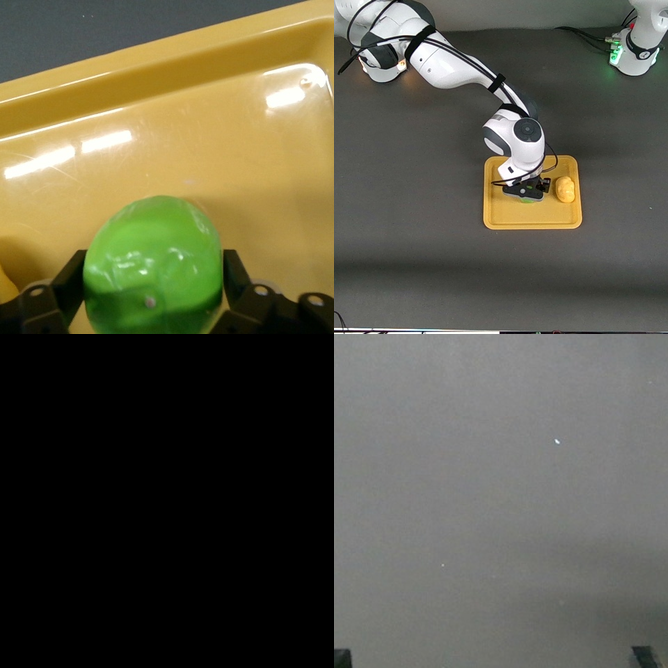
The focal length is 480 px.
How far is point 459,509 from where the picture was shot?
60.0 centimetres

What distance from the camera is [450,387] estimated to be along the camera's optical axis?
0.575 metres

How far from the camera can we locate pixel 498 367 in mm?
565

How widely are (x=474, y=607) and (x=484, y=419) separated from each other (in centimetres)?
24.2

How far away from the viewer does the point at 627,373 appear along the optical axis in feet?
1.804

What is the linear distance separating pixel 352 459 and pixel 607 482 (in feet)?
1.044

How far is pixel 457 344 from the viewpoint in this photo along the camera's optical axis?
1.856 ft

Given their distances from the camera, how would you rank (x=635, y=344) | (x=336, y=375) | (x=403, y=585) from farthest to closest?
(x=403, y=585) → (x=336, y=375) → (x=635, y=344)

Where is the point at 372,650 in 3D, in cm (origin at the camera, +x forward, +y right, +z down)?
(64.6, -17.2, 20.1)

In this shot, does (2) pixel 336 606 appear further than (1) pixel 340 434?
Yes

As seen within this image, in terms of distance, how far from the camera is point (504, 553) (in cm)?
60.3

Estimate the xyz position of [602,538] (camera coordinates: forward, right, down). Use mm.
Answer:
(586, 127, 47)

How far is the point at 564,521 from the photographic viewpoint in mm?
588

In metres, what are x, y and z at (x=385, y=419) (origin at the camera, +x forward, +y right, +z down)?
(0.590, -0.142, -0.101)

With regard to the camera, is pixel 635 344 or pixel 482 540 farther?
pixel 482 540

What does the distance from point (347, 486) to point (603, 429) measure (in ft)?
1.078

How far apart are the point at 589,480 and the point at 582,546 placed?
8.3 centimetres

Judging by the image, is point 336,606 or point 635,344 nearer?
point 635,344

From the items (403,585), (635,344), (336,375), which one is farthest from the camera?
(403,585)

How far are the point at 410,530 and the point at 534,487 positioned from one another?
0.167m

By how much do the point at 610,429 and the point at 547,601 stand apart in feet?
0.753

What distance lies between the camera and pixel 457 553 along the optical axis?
61.0cm

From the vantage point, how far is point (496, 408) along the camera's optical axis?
57.3 cm
